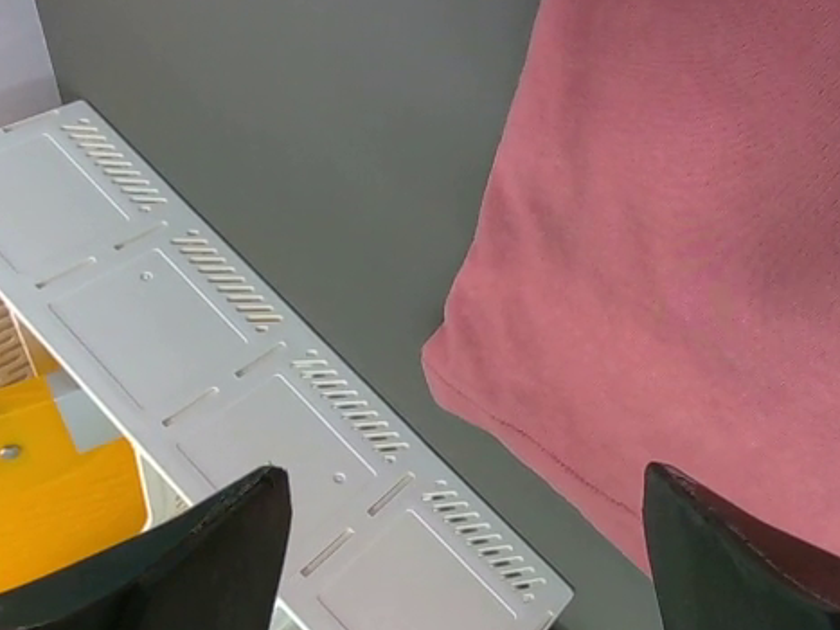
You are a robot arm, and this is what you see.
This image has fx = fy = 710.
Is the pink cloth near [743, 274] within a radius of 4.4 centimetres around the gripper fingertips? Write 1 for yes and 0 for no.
0
